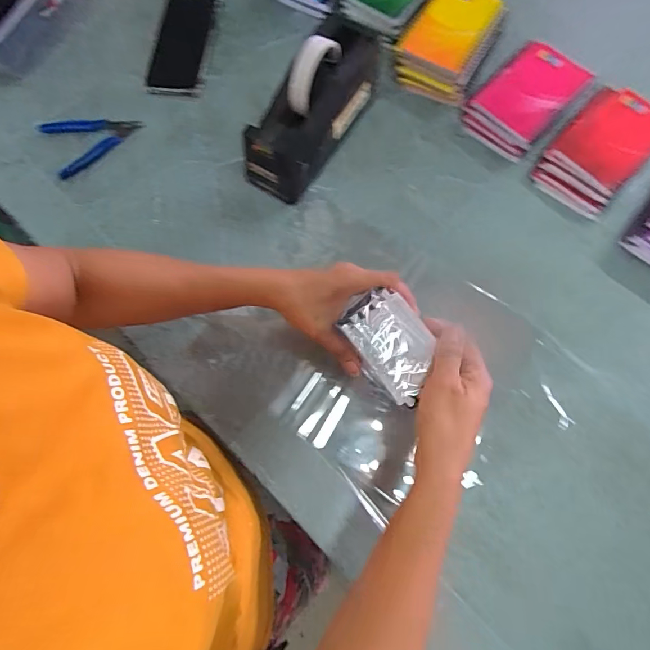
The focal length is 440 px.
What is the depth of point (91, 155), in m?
0.589
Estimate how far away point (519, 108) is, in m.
0.529
